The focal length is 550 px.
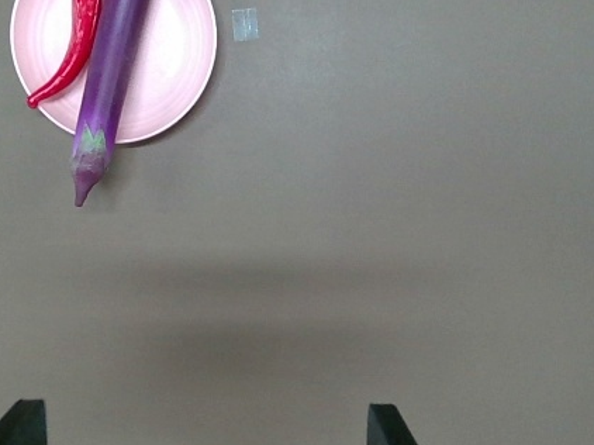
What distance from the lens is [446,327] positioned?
0.579m

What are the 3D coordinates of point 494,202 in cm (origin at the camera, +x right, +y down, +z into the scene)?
(19.5, -2.1, 56.2)

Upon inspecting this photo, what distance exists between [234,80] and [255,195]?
0.115 meters

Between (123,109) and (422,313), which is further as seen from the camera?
(422,313)

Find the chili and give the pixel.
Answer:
(85,4)

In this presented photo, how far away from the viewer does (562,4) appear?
21.17 inches

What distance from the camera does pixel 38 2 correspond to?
49.4cm

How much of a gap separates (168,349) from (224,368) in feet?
0.205

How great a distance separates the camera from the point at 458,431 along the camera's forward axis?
23.47 inches

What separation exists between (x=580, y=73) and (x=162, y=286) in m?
0.463

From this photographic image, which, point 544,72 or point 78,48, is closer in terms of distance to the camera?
point 78,48

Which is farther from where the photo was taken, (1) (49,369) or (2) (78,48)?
(1) (49,369)

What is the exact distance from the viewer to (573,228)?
57.0 centimetres

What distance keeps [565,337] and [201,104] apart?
438 mm

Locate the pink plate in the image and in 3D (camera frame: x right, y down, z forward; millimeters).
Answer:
[185, 33], at (-109, -183, 515)

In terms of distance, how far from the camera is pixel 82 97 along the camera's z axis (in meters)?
0.486

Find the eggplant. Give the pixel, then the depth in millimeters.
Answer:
[110,61], 479 millimeters

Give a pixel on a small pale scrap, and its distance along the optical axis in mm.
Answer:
(242, 24), 526 mm

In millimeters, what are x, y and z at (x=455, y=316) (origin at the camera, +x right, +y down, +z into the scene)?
(160, 95, 578)

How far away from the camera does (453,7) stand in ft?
1.749

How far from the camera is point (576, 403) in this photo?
1.960ft
